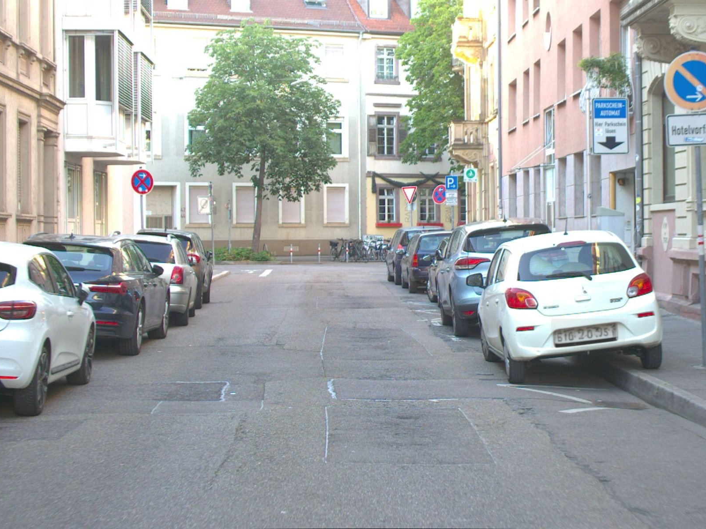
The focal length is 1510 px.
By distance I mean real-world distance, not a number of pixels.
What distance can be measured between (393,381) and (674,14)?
27.3ft

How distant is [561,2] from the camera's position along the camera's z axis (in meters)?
37.8

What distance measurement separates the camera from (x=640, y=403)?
14.5 m

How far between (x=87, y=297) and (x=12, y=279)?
7.59 feet

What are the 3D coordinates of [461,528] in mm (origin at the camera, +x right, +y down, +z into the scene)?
(570, 1382, 7961)

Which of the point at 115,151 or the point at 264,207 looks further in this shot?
the point at 264,207

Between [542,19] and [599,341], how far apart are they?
28601 mm

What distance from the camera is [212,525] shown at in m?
8.09

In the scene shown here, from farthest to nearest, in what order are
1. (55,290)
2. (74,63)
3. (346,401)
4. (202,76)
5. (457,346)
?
(202,76), (74,63), (457,346), (346,401), (55,290)

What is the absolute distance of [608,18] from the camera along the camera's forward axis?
31442 mm

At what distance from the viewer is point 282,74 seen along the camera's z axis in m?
70.4

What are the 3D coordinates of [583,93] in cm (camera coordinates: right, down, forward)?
(527, -388, 3445)

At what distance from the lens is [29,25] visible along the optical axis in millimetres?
30485

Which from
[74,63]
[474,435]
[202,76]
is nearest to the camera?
[474,435]

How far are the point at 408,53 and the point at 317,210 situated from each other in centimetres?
958

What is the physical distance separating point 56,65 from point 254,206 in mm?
45296

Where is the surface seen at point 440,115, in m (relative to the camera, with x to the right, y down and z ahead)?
(4.30, -7.29, 74.19)

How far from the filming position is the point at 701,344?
18532 millimetres

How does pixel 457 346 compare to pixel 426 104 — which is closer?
pixel 457 346

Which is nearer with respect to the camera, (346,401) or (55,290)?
(55,290)

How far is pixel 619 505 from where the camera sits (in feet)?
28.8

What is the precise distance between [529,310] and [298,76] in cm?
5655

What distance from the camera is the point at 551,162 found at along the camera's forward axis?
3978 cm
